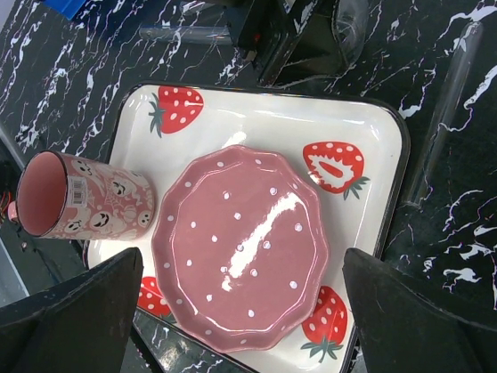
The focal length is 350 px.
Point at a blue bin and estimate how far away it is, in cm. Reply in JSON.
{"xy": [62, 6], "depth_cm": 52.8}
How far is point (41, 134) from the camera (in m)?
0.562
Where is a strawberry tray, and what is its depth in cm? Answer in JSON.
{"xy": [346, 144], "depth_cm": 31.1}
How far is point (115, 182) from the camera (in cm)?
36.5
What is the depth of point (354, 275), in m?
0.133
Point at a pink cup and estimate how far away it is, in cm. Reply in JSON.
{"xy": [70, 197], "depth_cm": 31.7}
